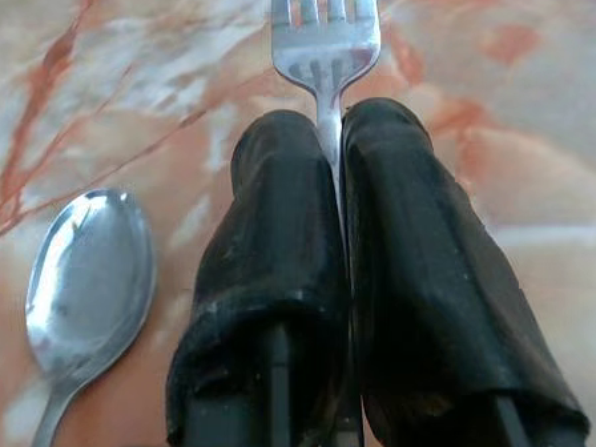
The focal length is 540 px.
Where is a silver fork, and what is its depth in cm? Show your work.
Position in the image: (321, 56)
Edge pixels: (272, 50), (379, 48)
Span in the image = √((379 − 272)² + (50 − 48)²) = 107 px
Physical span ≈ 2.5 cm
Depth = focal length × physical span / span in the image = 540 × 2.5 / 107 = 12.6 cm
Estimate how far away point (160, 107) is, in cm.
23.3
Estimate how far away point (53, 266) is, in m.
0.154
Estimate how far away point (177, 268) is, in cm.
16.6
